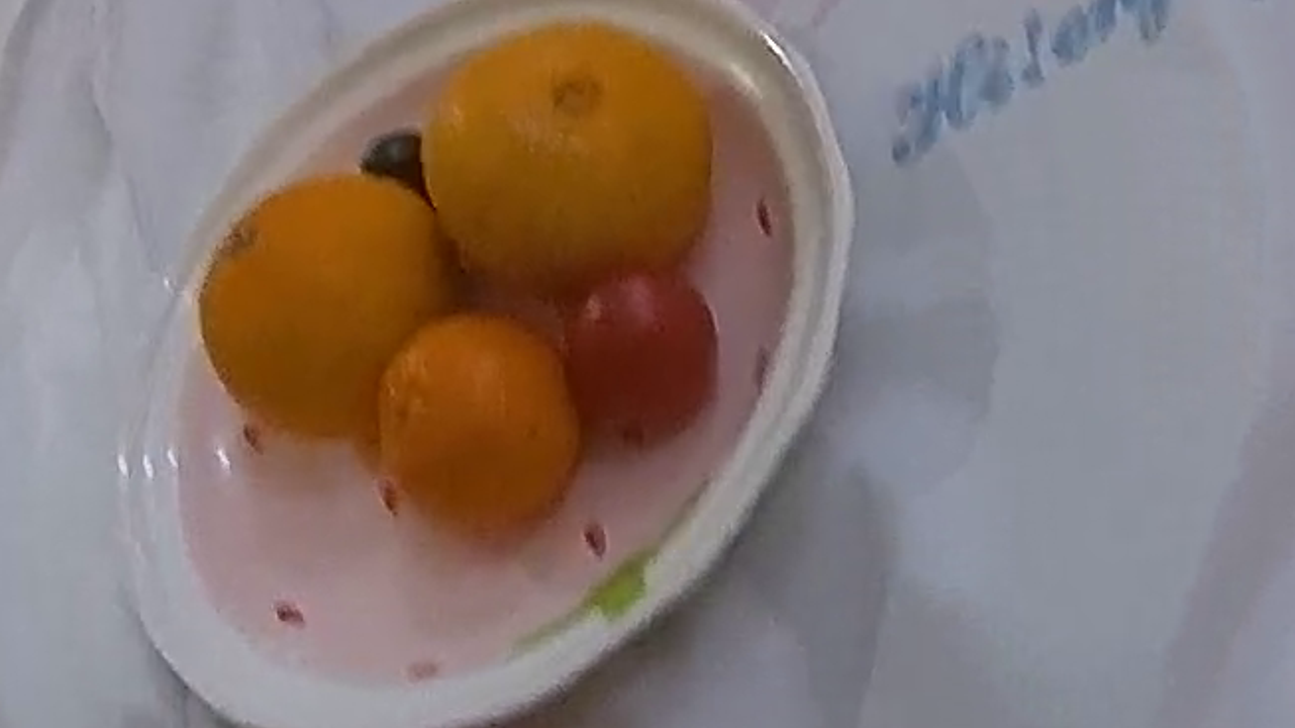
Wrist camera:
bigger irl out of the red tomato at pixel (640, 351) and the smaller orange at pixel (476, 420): the smaller orange
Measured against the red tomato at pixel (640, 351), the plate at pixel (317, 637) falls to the left in the image.
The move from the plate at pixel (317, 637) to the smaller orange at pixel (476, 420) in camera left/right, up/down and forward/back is 2 inches to the right, 2 inches up and 1 inch back.
